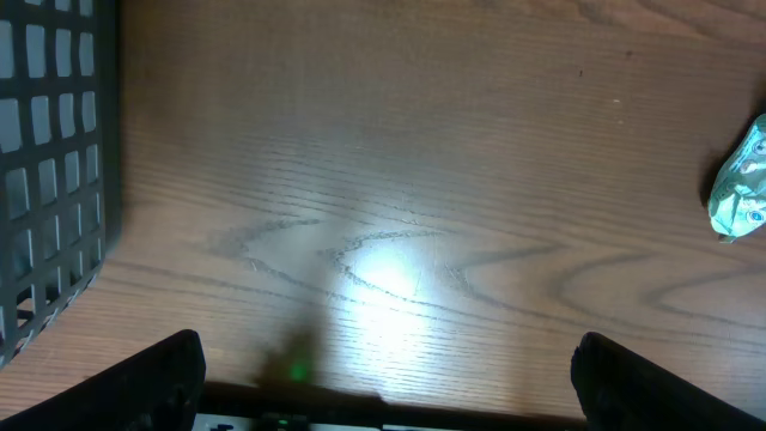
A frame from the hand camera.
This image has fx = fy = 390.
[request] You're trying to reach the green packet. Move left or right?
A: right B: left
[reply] A
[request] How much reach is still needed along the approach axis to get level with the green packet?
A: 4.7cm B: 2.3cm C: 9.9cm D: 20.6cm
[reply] D
